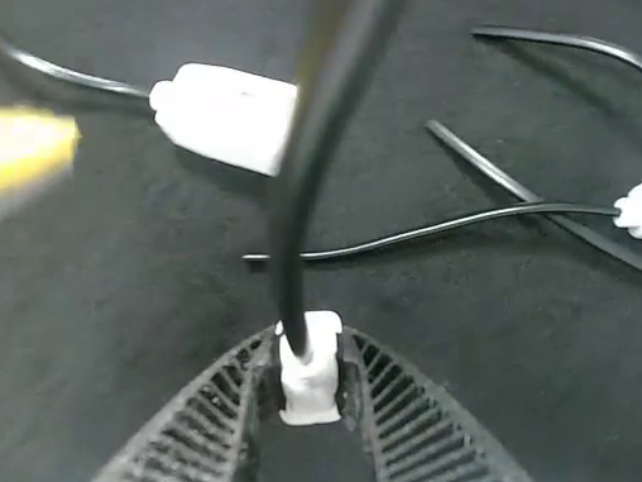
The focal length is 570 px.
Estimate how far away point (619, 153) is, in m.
0.21
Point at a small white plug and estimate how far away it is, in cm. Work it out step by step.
Pixel: (307, 381)
Opposite edges: (281, 368), (338, 368)
Size in the image = 338 - 281 = 57 px
True size ≈ 1.2 cm
Distance from the camera = focal length × true size / size in the image = 570 × 1.2 / 57 = 12.0 cm
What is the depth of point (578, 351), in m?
0.20
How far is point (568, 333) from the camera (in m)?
0.20
